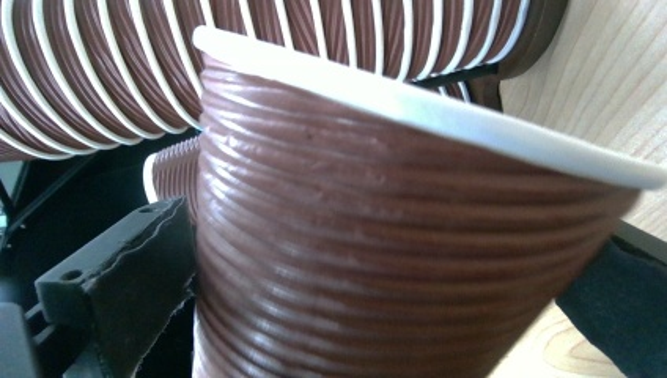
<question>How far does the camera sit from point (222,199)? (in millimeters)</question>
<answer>Around 64 mm.</answer>
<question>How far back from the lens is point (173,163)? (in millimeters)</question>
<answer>I'd say 248 mm.</answer>
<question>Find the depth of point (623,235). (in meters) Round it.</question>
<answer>About 0.07 m.</answer>
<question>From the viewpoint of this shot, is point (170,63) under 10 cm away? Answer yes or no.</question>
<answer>No.</answer>
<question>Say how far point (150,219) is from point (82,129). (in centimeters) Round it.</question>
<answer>14 cm</answer>
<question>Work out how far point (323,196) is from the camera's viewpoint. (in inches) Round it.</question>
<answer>2 in or so.</answer>
